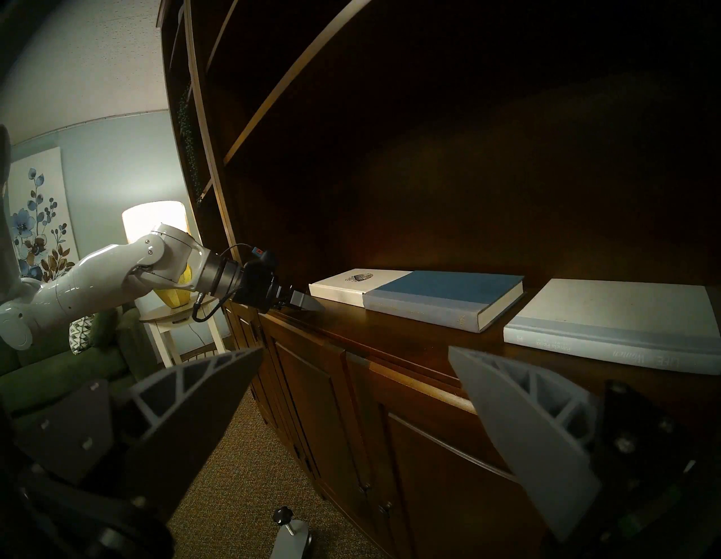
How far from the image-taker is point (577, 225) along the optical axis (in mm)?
370

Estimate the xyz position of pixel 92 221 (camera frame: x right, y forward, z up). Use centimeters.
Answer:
(-232.6, 202.9, 49.4)

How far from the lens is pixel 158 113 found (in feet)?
7.455

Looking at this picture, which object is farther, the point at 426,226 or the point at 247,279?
the point at 426,226

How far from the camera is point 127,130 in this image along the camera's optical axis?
6.989 ft

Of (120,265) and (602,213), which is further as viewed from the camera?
(120,265)

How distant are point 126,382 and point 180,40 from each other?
1989 millimetres

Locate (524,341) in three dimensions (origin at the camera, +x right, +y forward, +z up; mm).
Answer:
(192, 295, -72)

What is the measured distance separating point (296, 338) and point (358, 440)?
225 millimetres

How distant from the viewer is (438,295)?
16.98 inches

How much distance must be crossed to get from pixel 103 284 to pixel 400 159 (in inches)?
23.86

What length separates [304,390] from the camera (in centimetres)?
62.5

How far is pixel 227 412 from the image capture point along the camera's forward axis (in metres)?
0.084

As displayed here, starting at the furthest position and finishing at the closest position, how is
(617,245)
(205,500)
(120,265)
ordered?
(205,500), (120,265), (617,245)

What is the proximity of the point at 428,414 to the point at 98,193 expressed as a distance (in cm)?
308.5

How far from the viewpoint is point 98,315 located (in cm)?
145.9

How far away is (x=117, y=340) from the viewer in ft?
5.170

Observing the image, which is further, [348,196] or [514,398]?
[348,196]

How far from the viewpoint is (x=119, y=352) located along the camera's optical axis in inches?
61.64

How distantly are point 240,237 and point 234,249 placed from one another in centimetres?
3.9

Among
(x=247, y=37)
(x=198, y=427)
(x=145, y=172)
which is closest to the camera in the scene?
(x=198, y=427)

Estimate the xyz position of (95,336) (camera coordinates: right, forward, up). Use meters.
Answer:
(-1.640, 1.447, -0.374)

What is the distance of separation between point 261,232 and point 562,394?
2.580 ft
